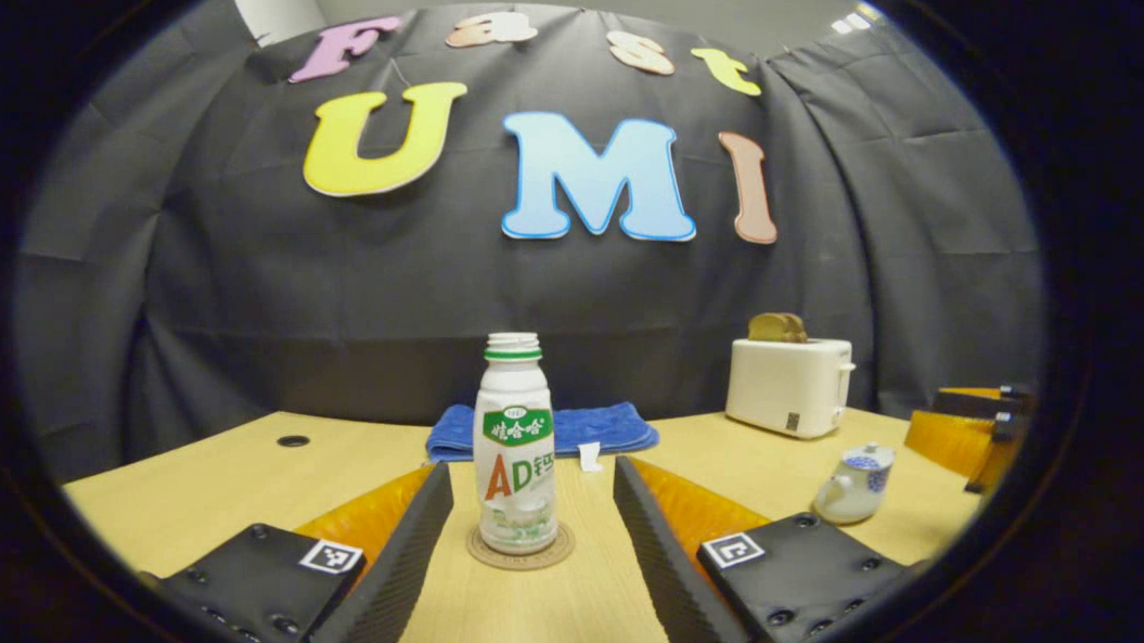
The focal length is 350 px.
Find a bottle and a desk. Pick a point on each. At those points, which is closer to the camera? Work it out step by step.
Bottle: pixel (514, 444), depth ≈ 21.6 cm
Desk: pixel (349, 468), depth ≈ 38.8 cm
Depths: 21.6 < 38.8
Answer: bottle
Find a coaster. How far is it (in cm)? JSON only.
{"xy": [519, 550], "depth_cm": 22.1}
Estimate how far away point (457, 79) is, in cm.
60.7
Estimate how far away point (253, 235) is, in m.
0.551
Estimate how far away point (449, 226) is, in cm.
59.3
